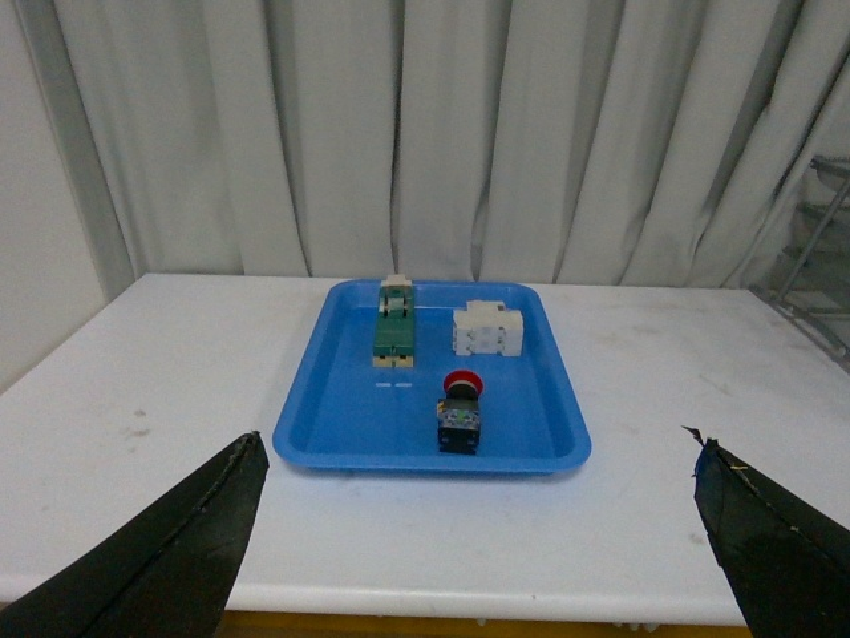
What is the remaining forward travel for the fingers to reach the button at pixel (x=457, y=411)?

Looks like 28.4 centimeters.

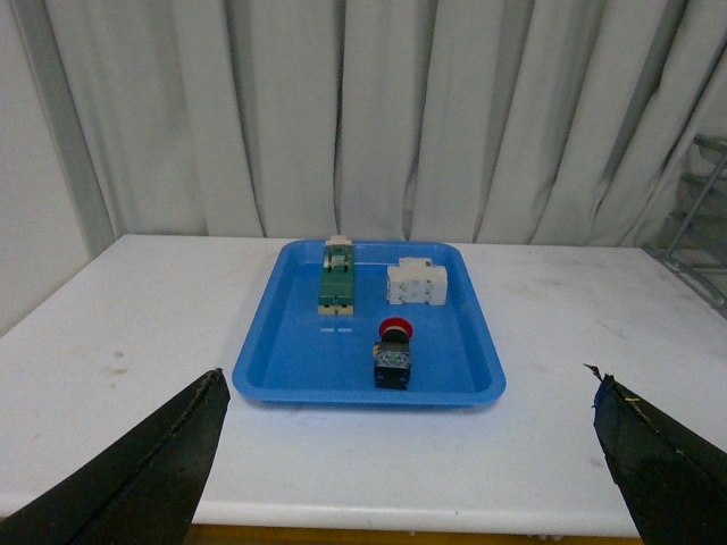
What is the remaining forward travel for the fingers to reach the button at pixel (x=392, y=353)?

Looks like 28.1 centimeters.

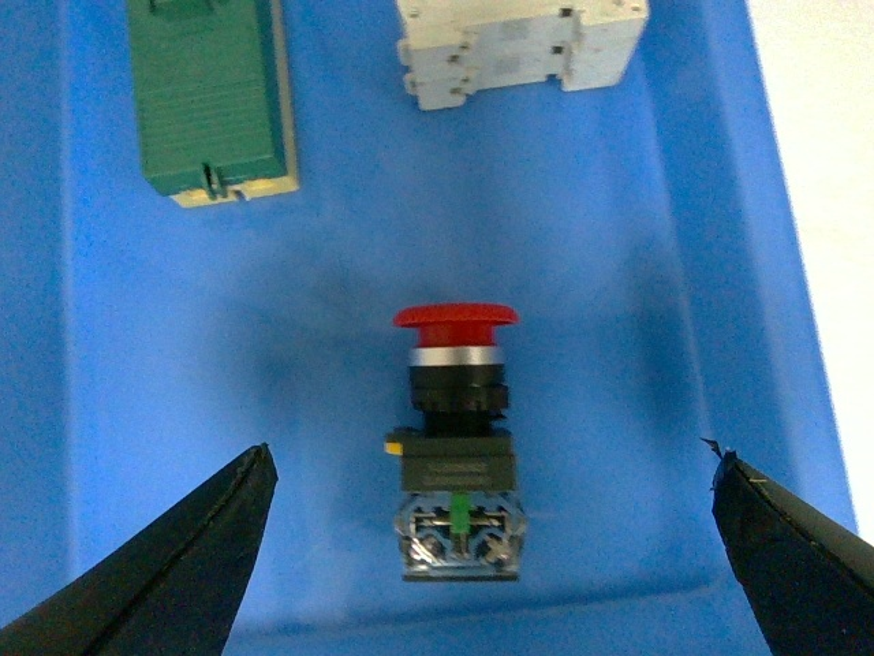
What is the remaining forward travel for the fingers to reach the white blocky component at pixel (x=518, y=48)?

Looks like 12.1 centimeters.

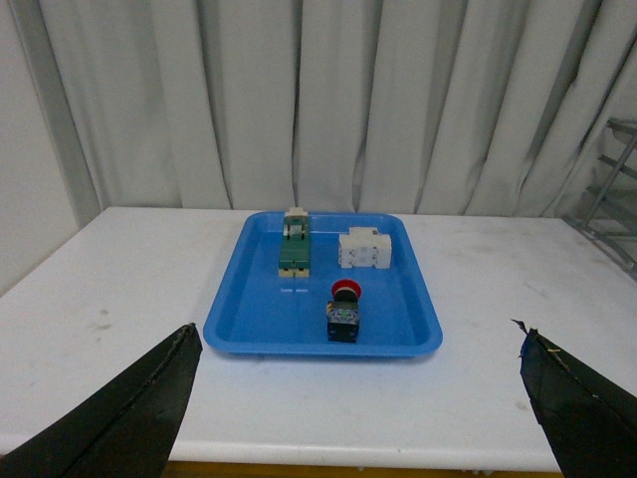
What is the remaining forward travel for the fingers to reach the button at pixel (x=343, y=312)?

Looks like 27.8 centimeters.

